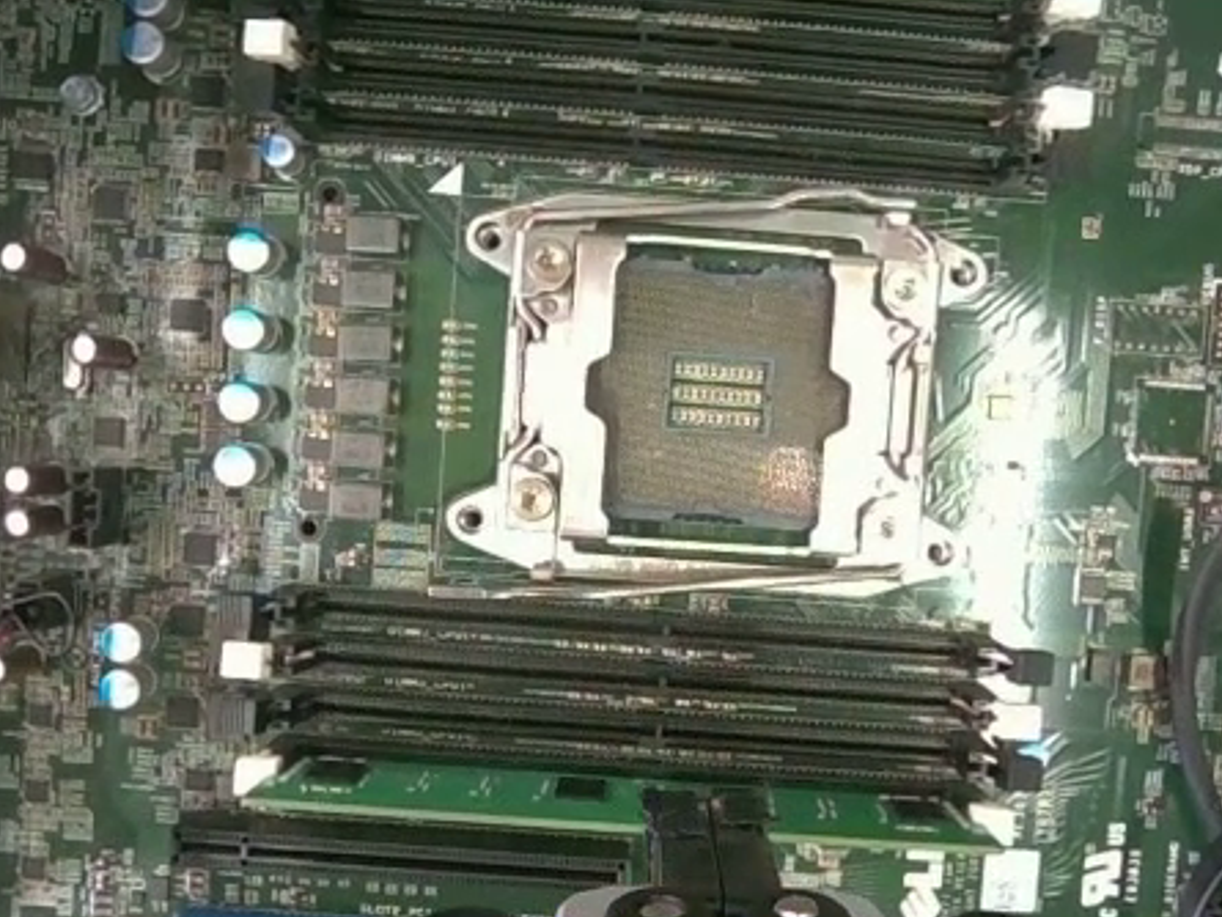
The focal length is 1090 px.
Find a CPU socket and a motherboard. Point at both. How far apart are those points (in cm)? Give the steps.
CPU socket: at (715, 399), depth ≈ 21.3 cm
Motherboard: at (613, 363), depth ≈ 21.2 cm
Gap across the image ≈ 2.1 cm
Depth gap = 21.3 - 21.2 = 0.1 cm
Distance = √(gap across the image² + depth gap²) = √(2.1² + 0.1²) = 2.1 cm
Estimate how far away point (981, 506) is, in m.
0.218
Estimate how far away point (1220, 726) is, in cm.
22.0
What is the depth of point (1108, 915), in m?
0.222
